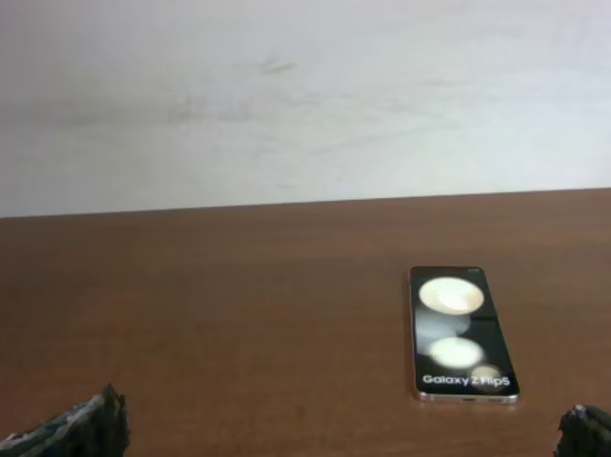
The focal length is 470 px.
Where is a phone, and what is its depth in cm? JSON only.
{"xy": [462, 363], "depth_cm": 34.4}
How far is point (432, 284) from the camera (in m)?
0.435
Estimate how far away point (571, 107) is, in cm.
57.7
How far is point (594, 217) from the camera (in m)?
0.558
